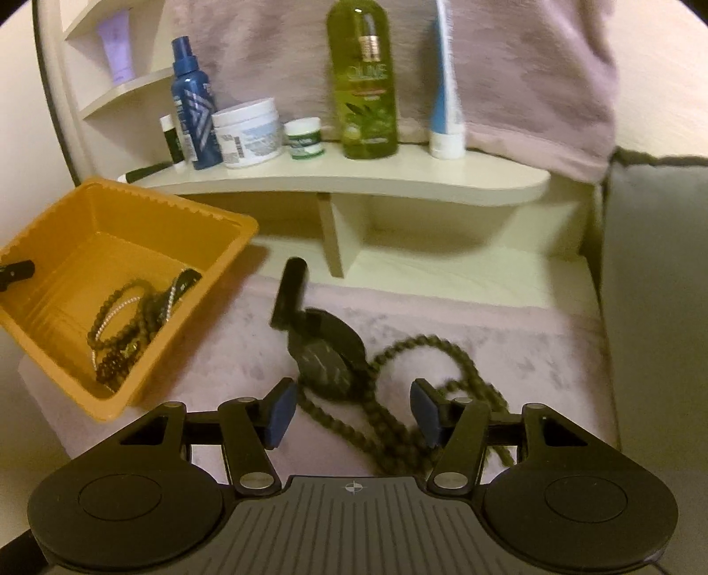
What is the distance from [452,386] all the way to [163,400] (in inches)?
8.16

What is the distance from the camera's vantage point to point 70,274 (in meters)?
0.291

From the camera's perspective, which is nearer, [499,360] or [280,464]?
[280,464]

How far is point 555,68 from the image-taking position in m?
0.168

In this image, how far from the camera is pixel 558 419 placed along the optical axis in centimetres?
7.3

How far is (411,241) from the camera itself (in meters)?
0.333

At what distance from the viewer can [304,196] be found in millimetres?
359

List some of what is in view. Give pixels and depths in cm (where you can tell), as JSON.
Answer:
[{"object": "pink cloth", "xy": [531, 354], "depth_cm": 20.8}, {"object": "dark bead necklace", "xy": [398, 424]}]

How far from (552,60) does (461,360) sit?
241 mm

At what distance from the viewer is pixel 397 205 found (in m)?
0.330

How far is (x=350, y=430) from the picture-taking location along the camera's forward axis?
0.614 feet

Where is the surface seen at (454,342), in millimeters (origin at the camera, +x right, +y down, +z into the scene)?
(74, 25, 227)

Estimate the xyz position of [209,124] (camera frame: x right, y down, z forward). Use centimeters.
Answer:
(-14.4, -18.8, 28.3)

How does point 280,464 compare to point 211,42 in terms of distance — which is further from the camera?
point 211,42

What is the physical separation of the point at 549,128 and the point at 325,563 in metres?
0.294

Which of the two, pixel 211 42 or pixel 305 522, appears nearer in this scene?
pixel 305 522

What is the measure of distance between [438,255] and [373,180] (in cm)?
12.1

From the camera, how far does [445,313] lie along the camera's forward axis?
9.78 inches
